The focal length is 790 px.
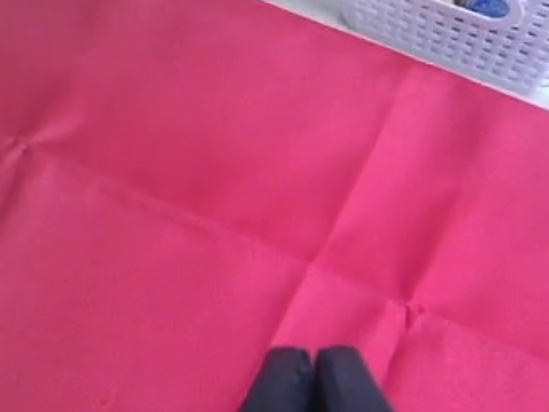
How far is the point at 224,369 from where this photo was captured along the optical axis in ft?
1.154

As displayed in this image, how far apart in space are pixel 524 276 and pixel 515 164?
2.28 inches

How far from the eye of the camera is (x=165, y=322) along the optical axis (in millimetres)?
362

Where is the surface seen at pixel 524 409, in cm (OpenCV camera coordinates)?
(10.7, 8.7, 34.0)

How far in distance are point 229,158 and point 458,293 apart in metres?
0.130

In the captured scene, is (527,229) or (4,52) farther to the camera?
(4,52)

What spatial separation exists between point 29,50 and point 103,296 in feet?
0.490

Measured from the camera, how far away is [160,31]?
43.4 cm

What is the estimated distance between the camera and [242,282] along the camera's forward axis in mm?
369

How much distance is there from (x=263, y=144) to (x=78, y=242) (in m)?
0.102

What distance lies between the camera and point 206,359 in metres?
0.354

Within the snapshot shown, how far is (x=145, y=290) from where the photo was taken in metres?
0.369

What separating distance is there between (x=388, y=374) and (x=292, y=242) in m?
0.076

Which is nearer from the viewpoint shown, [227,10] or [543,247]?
[543,247]

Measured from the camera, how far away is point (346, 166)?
0.394 m

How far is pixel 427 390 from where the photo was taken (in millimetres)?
345

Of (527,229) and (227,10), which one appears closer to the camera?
(527,229)

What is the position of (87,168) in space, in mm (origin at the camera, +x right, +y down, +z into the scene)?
(-93, -19, 399)

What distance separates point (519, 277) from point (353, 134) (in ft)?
0.351

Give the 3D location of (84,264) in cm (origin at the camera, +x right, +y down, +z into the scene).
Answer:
(-8.8, 2.7, 37.6)

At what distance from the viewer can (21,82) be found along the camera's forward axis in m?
0.423
